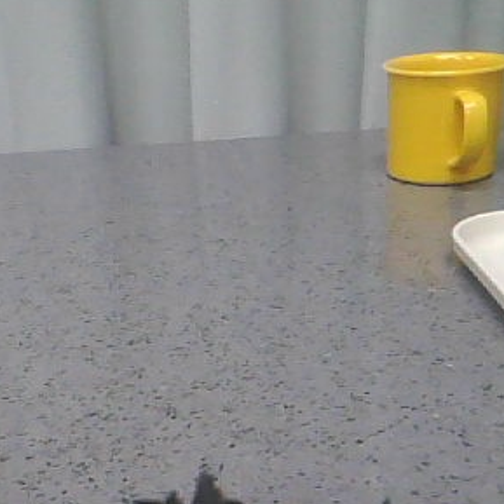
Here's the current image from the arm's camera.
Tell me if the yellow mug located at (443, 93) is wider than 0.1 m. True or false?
False
